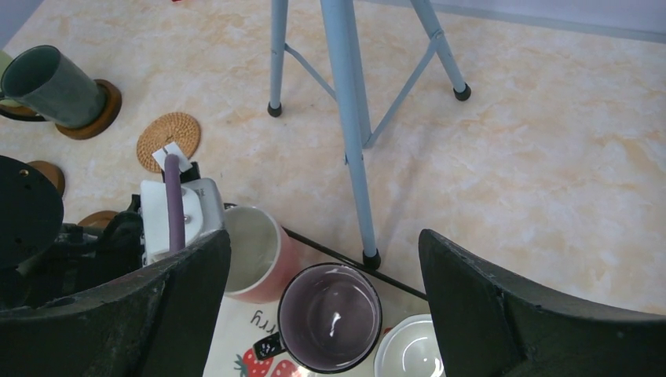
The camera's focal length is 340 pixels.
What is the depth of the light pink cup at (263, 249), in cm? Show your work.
Physical span ≈ 8.9 cm
Opposite edges: (263, 210), (263, 302)
Span in pixels = 302 - 210 = 92 px
Depth = focal length · physical span / span in pixels = 340 · 8.9 / 92 = 32.9 cm
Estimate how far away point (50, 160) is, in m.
0.525
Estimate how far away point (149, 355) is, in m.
0.080
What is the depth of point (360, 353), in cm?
27.3
